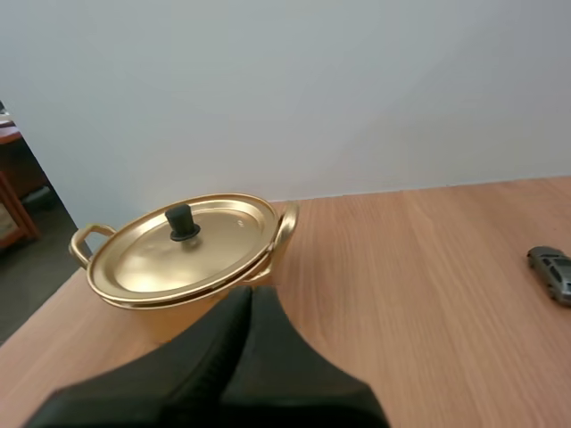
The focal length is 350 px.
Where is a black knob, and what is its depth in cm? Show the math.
Pixel: (182, 222)
Opposite edges: (174, 206), (188, 239)
Size in the image = √((188 − 174)² + (239 − 206)²) = 36 px
Physical size ≈ 3.1 cm
Depth = focal length × physical size / size in the image = 350 × 3.1 / 36 = 30.1 cm
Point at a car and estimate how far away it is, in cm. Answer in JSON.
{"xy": [553, 271], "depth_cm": 27.5}
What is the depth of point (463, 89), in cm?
41.0
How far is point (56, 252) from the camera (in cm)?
205.6
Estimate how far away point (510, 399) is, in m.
0.214
